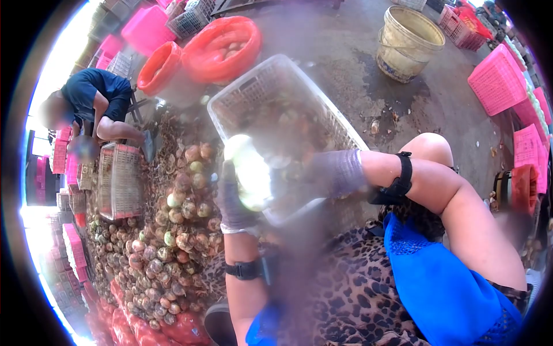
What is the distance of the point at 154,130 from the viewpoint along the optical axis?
3.075ft

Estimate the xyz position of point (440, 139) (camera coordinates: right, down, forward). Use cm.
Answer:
(32.0, -8.4, 27.5)

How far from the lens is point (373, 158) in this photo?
258 mm

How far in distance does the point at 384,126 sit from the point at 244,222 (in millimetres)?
775

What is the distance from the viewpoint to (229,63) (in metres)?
0.49

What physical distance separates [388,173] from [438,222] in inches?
8.29

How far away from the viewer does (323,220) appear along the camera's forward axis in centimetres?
70.0

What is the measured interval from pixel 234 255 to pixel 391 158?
1.045ft

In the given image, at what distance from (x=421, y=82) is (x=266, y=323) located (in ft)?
4.26

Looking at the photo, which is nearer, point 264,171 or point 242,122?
point 264,171

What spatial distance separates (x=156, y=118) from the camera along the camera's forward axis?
3.066 feet

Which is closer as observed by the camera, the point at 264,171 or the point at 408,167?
the point at 408,167

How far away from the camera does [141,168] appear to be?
857 millimetres

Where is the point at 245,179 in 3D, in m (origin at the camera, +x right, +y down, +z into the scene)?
(-0.080, 0.001, 0.301)

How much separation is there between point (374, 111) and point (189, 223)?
1.08 m

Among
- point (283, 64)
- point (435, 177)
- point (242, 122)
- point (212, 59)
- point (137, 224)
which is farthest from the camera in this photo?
point (137, 224)

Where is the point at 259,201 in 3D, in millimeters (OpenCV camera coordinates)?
(-53, 38, 289)

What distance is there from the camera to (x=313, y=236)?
0.69m

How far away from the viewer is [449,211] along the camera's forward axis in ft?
0.68

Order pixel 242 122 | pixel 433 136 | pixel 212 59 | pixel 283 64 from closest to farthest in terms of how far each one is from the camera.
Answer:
pixel 433 136 < pixel 212 59 < pixel 283 64 < pixel 242 122

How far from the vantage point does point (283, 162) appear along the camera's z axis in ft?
2.03

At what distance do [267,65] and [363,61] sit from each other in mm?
586

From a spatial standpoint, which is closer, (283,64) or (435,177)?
(435,177)
